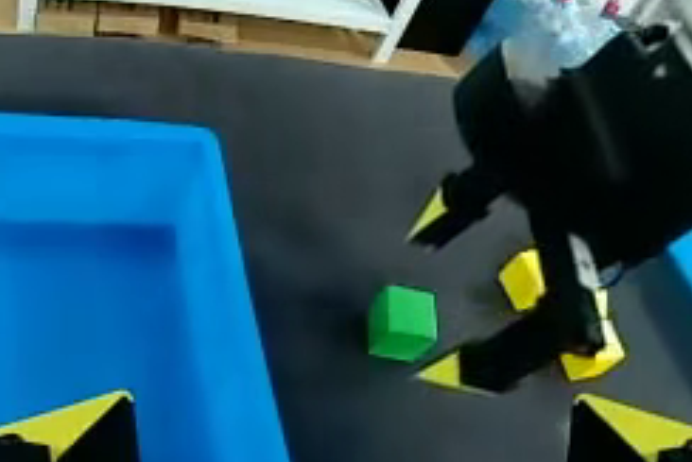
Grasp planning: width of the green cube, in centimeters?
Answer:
roughly 3.9 cm
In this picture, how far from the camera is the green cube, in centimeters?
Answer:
roughly 31.6 cm
